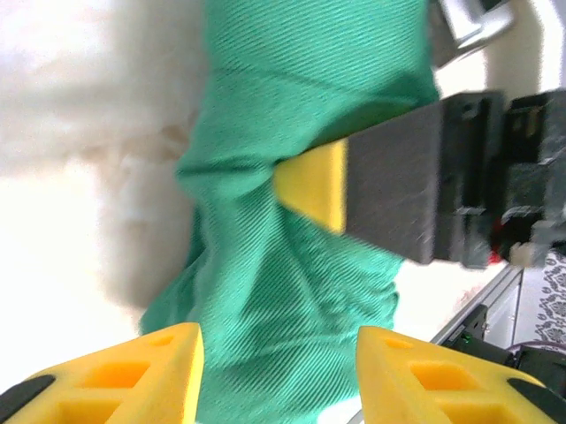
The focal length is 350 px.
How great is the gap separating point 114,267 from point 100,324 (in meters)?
0.03

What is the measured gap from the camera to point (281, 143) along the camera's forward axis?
5.12 inches

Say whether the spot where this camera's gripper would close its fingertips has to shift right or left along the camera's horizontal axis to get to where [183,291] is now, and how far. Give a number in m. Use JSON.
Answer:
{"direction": "left", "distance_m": 0.043}

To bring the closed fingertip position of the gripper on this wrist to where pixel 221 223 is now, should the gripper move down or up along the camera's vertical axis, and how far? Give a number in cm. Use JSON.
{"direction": "up", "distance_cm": 3.1}

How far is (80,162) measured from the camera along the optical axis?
5.59 inches

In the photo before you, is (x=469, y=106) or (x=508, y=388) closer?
(x=508, y=388)

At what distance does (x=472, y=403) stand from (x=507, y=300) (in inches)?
28.71

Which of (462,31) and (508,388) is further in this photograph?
(462,31)

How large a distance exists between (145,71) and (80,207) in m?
0.07

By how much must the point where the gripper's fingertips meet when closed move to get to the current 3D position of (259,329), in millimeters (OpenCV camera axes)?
(-8, 11, 44)

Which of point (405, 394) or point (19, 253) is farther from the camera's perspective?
point (19, 253)

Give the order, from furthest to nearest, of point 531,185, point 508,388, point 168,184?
point 168,184 → point 531,185 → point 508,388

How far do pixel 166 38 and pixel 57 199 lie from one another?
3.34 inches

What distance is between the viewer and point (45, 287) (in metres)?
0.14

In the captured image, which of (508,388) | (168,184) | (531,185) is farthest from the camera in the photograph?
(168,184)

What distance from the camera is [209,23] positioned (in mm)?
118

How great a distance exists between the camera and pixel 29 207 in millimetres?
133

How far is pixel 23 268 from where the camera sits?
135 millimetres

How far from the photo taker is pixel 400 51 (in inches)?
5.03

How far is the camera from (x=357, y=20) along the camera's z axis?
0.391 ft

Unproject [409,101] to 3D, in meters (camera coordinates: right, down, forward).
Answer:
(0.052, -0.045, 0.136)

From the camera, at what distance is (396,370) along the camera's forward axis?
0.07m

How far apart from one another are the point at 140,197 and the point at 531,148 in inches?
6.09

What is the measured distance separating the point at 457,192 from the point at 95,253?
149 mm

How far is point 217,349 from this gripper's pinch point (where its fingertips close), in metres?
0.05

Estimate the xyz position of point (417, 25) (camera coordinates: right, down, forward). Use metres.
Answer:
(0.053, -0.071, 0.129)

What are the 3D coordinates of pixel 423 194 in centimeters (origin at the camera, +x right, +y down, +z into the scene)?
(5.1, -0.7, 12.2)
